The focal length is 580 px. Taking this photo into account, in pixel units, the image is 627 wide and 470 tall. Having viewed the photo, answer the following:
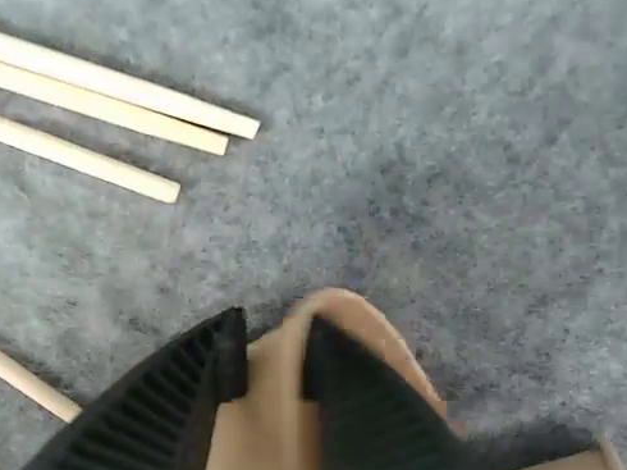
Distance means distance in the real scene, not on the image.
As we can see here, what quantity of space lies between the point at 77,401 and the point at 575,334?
0.15m

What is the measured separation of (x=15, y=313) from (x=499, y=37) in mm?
142

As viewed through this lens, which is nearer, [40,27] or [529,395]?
[40,27]

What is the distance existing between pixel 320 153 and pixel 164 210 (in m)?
0.04

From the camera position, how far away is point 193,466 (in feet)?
0.31

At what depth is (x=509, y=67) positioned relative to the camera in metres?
0.14

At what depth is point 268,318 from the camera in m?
0.16

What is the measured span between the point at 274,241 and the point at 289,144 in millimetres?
27

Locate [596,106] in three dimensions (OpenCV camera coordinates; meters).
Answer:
(0.067, -0.030, 0.143)

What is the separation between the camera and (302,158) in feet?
0.47

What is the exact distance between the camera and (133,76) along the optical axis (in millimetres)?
133

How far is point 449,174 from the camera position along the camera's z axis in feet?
0.48

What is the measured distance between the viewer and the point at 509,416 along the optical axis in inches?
7.22

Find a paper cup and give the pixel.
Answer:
(273,443)

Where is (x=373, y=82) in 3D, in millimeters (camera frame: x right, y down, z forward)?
(14, -35, 135)

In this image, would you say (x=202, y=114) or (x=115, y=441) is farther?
(x=202, y=114)

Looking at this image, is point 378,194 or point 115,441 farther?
point 378,194

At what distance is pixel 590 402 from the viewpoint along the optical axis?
7.20 inches
